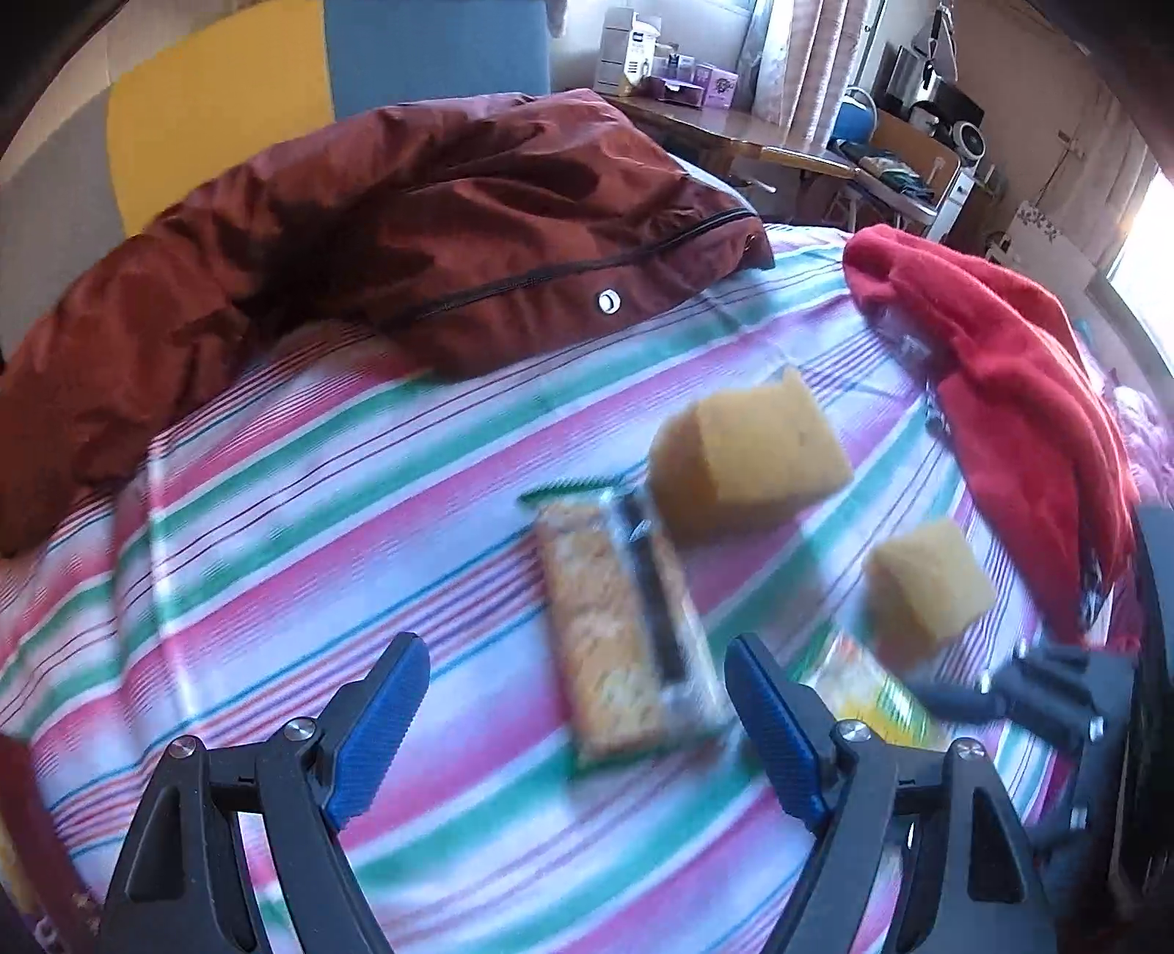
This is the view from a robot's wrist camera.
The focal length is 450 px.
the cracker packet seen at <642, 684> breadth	4.9 cm
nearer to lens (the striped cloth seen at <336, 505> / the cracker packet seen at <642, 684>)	the cracker packet
